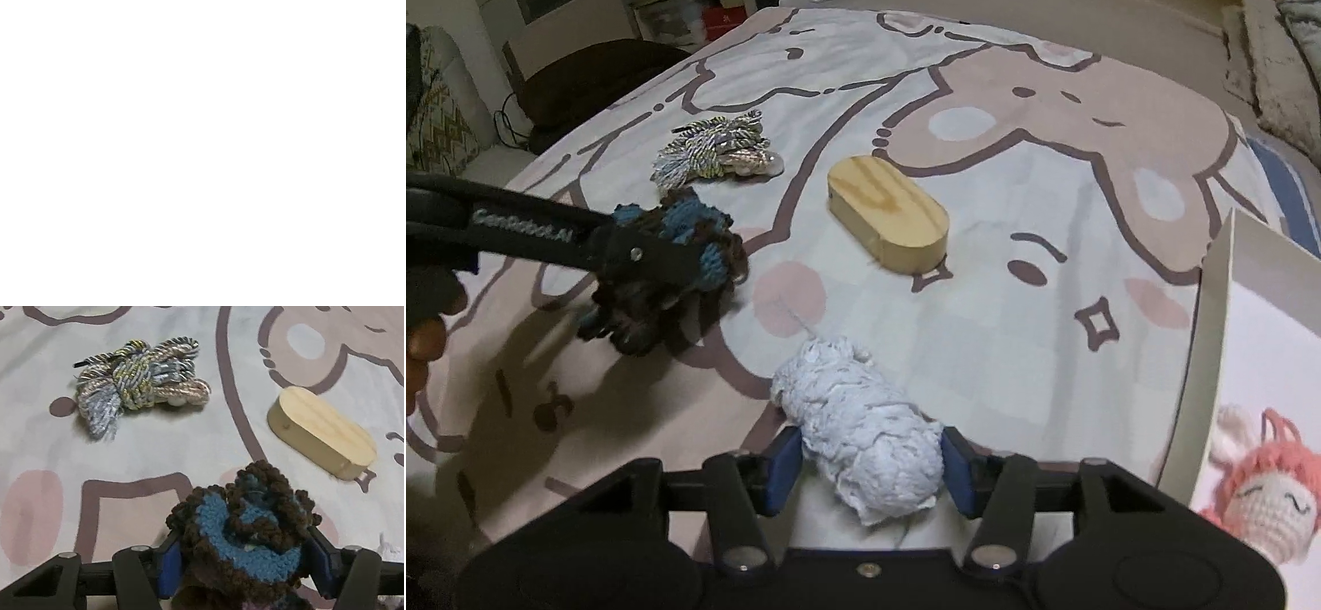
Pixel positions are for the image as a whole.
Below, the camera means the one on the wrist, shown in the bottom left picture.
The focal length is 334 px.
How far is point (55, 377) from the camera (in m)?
0.216
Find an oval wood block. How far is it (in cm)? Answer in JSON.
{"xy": [321, 434], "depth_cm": 24.2}
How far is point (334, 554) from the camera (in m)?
0.112
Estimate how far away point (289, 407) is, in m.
0.246
